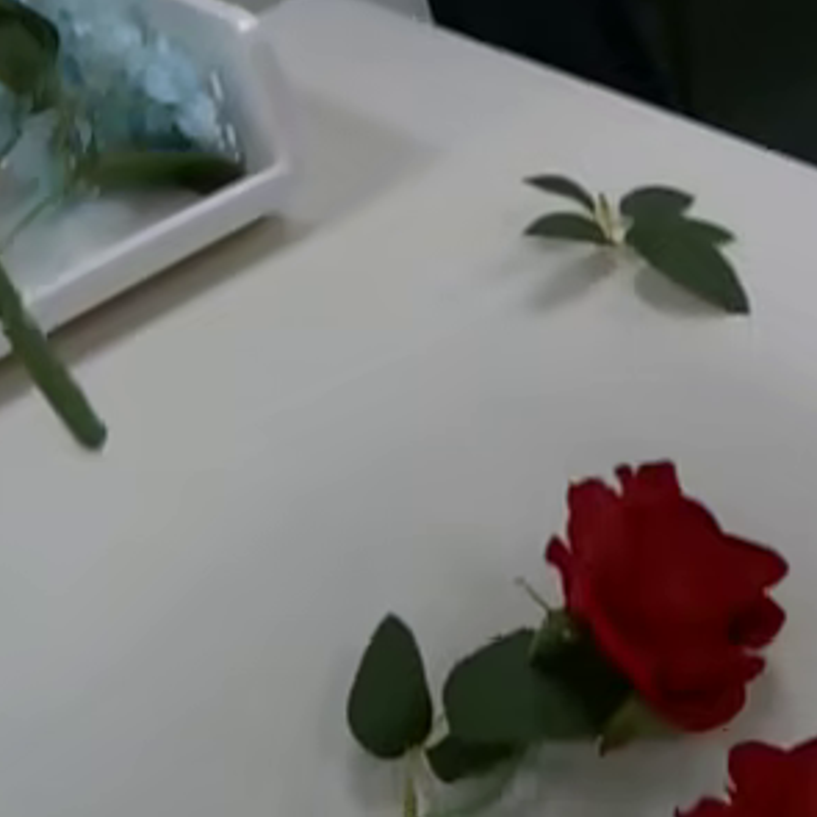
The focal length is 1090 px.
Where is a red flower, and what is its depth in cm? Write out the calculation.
Pixel: (690, 618)
Opposite edges: (569, 508), (759, 669)
Span in the image = √((759 − 569)² + (669 − 508)²) = 249 px
Real span ≈ 8.2 cm
Depth = focal length × real span ÷ span in the image = 1090 × 8.2 ÷ 249 = 35.9 cm
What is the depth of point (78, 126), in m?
0.689
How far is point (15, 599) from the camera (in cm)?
49.0
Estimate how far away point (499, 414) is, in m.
0.519
